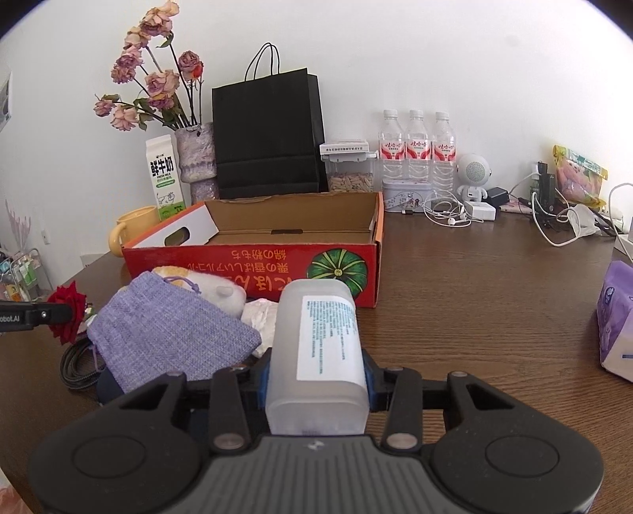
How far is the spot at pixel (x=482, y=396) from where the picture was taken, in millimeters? Approx. 74 mm
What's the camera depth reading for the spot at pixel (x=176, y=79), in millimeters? Approx. 493 mm
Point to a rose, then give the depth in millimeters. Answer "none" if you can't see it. (x=78, y=306), 212 mm
